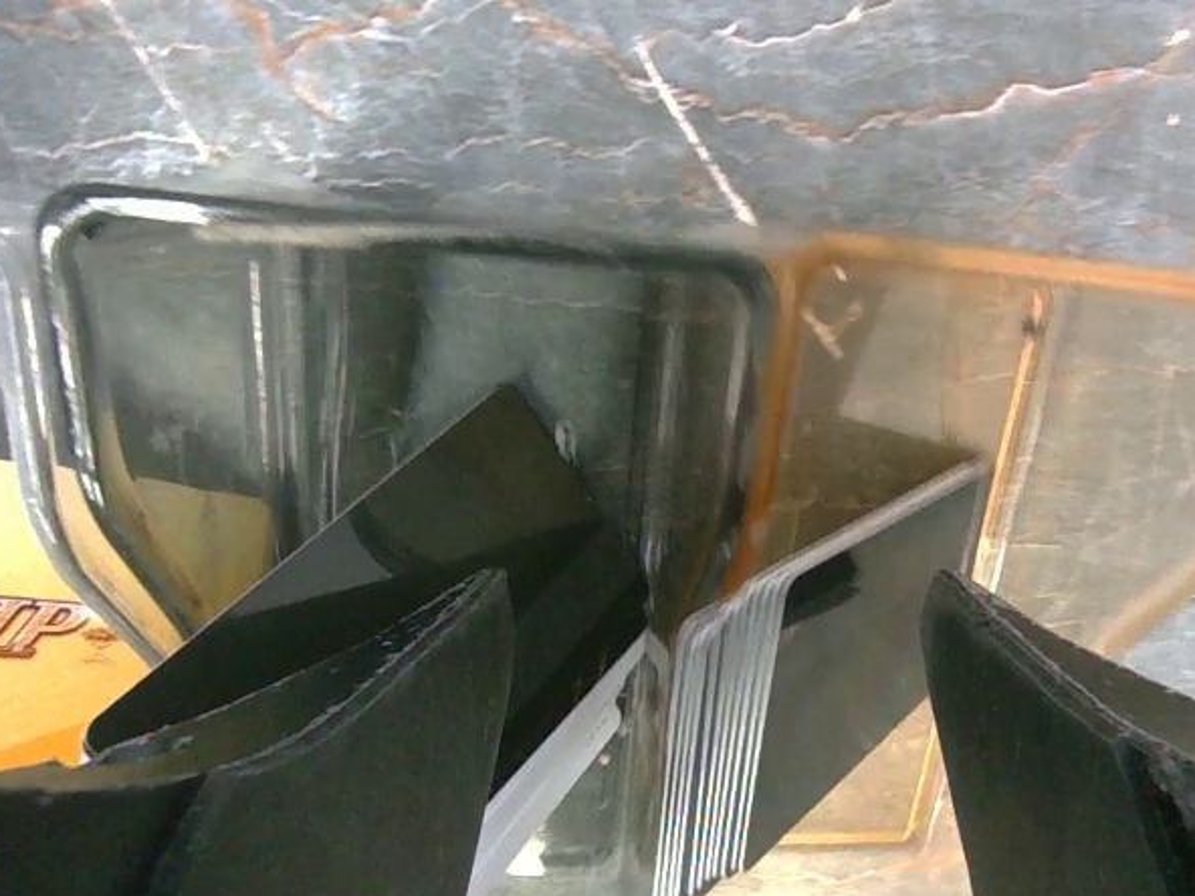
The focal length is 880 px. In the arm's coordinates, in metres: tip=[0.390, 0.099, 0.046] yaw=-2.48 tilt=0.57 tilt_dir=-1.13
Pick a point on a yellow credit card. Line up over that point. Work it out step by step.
Yellow credit card: at (3, 664)
Going straight down, the gripper lands at: (716, 585)
Error right in the image ~ -0.128 m
Error up in the image ~ -0.017 m
Image right, in the arm's axes = (cos(yaw), sin(yaw)) = (cos(-2.48), sin(-2.48)) = (-0.789, -0.614)
Image up, in the arm's axes = (-sin(yaw), cos(yaw)) = (0.614, -0.789)
Move = error right * image right + error up * image up = -0.128 * (-0.789, -0.614) + (-0.017) * (0.614, -0.789) = (0.091, 0.092) m
New position = tip + move = (0.390, 0.099) + (0.091, 0.092) = (0.481, 0.191) m
Length of the move = sqrt(0.091**2 + 0.092**2) = 0.129 m
Lined up already (within 0.02 m)? 0.129 >= 0.02, so no
